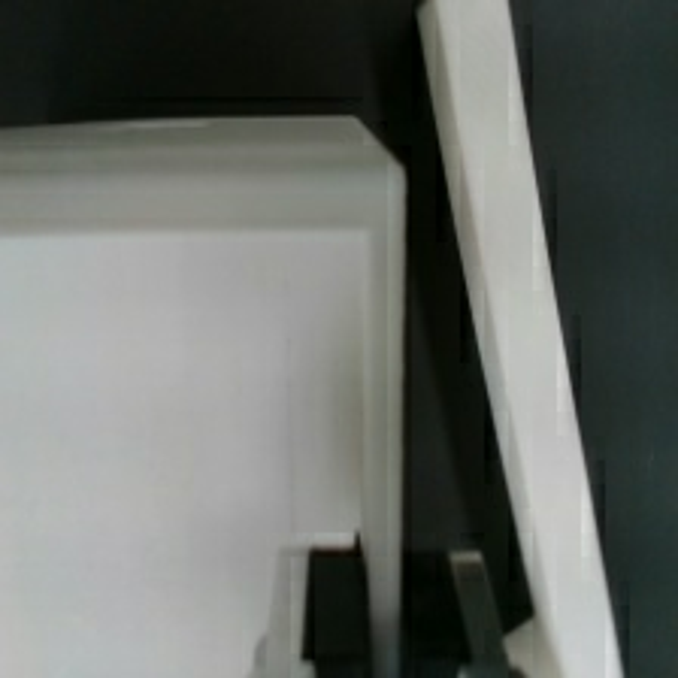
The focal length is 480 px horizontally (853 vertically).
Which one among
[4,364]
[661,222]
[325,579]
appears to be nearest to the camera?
[325,579]

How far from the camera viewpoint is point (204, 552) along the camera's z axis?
0.144m

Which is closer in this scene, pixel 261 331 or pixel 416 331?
pixel 261 331

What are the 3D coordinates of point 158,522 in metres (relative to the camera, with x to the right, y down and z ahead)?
(-0.055, 0.031, 0.142)

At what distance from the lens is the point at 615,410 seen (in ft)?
0.642

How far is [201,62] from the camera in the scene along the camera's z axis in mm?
173

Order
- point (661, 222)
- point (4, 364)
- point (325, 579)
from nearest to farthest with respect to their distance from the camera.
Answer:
1. point (325, 579)
2. point (4, 364)
3. point (661, 222)

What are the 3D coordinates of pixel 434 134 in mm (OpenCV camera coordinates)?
(34, -42, 179)

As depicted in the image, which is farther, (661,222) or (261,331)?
(661,222)

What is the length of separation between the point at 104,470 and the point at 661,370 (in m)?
0.206

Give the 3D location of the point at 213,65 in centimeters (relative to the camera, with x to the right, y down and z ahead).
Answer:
(-4.7, -5.4, 17.3)

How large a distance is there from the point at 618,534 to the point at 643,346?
4.6 centimetres

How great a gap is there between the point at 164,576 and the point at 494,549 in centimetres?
13.2

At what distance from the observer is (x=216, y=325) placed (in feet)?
0.449

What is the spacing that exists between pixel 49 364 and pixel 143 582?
45mm

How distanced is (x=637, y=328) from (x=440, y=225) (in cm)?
8.3

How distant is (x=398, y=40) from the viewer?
0.570 feet

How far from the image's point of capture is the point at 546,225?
0.185 meters

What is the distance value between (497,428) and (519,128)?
7.4cm

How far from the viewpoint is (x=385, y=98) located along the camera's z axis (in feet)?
0.579

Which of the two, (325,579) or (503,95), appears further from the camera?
(503,95)

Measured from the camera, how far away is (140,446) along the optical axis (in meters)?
0.140

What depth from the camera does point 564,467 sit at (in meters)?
0.165
